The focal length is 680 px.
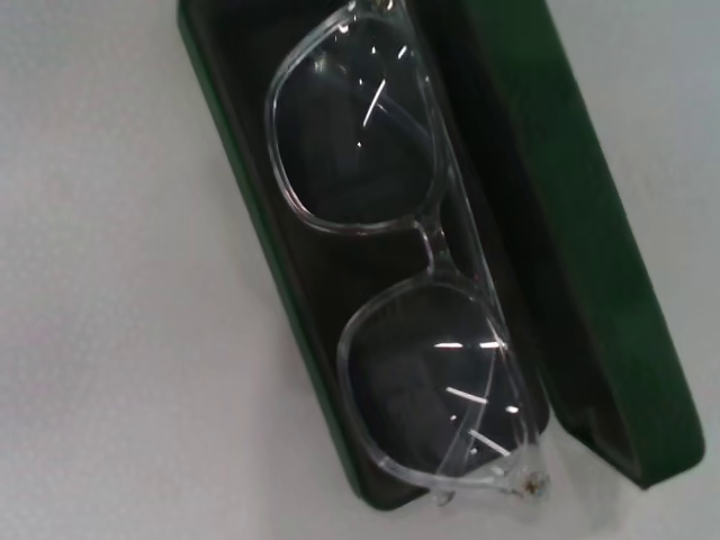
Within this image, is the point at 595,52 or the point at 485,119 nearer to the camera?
the point at 485,119

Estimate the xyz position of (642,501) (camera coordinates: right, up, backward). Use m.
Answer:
(0.093, -0.077, -0.232)

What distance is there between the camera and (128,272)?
0.194 metres

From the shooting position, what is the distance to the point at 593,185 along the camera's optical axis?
0.489 ft

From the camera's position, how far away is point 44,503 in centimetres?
18.3

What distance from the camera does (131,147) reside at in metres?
0.197

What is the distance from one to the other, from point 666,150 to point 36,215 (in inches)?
8.17

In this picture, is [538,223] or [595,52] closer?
[538,223]

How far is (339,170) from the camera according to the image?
0.644 feet

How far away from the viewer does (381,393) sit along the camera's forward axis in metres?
0.197

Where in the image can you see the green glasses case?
(564, 246)

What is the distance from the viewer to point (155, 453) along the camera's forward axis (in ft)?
0.630

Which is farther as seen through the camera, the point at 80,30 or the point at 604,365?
the point at 80,30

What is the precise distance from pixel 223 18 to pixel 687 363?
0.191 metres

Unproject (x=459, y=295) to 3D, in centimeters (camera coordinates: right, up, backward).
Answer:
(2.7, -0.7, -19.7)

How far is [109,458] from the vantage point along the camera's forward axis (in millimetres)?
188

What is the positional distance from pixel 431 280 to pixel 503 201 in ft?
0.117

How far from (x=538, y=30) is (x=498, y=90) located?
15 millimetres
